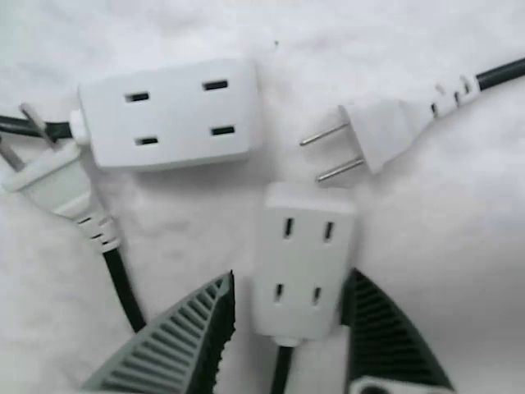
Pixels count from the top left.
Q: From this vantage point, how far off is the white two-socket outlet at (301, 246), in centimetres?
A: Looks like 11.5 centimetres.
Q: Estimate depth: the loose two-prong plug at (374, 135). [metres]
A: Around 0.107 metres.
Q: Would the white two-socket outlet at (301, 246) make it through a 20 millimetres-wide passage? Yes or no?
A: No
